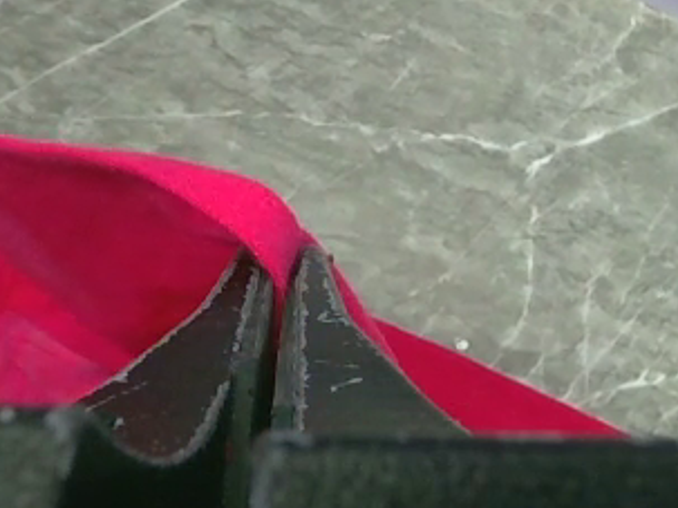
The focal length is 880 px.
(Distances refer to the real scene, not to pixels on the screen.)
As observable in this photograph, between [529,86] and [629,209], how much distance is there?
0.309 feet

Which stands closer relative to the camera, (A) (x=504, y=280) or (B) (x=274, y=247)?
(B) (x=274, y=247)

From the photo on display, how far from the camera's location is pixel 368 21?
0.529 metres

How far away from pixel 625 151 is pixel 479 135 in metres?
0.088

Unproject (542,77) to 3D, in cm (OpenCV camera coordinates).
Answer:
(12.5, -10.8, 53.0)

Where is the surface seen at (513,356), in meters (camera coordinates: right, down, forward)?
(0.089, 0.052, 0.459)

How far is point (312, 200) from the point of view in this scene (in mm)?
477

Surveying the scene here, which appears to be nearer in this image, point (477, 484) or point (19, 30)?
point (477, 484)

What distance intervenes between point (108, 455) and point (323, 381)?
0.048 metres

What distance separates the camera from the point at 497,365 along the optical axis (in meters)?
0.455

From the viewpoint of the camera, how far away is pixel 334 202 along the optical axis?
0.478 metres

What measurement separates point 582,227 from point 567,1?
16.1 cm

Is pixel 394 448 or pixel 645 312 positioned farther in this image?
pixel 645 312

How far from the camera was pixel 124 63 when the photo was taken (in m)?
0.495

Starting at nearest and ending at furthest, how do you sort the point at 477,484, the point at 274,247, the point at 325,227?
the point at 477,484 → the point at 274,247 → the point at 325,227

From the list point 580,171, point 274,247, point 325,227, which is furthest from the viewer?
point 580,171

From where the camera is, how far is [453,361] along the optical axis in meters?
0.452

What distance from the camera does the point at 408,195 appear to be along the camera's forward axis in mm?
486

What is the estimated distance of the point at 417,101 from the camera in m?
0.510

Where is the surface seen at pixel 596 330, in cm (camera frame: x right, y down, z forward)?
(13.5, 3.9, 47.0)

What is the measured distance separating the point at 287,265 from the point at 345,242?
0.338 meters

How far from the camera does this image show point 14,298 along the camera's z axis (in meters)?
0.415

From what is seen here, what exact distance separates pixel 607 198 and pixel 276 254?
40.3cm
